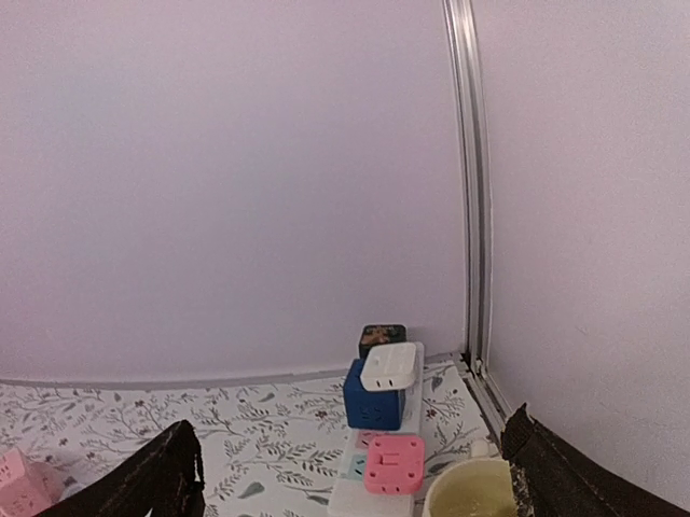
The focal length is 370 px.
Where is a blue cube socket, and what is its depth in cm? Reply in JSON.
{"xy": [372, 409], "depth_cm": 36.7}
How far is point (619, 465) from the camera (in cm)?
21.0
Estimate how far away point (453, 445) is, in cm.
36.9
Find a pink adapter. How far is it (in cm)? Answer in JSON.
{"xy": [394, 473], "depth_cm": 29.8}
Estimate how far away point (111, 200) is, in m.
0.459
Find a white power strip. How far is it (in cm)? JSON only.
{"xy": [350, 500], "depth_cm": 29.0}
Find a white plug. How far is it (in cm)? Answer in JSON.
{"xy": [389, 366], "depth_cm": 36.2}
